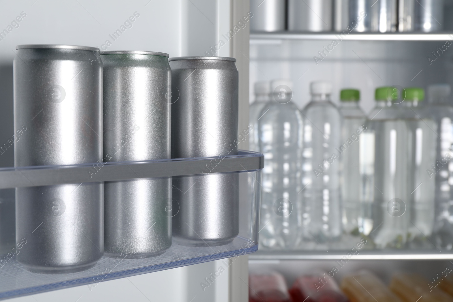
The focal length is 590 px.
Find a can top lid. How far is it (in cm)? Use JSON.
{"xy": [56, 46], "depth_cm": 37.7}
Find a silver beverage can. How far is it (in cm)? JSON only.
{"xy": [59, 142], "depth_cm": 37.9}
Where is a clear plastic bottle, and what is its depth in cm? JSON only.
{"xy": [281, 169], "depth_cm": 77.2}
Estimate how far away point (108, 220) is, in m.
0.41
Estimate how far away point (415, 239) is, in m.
0.72
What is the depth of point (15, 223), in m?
0.38
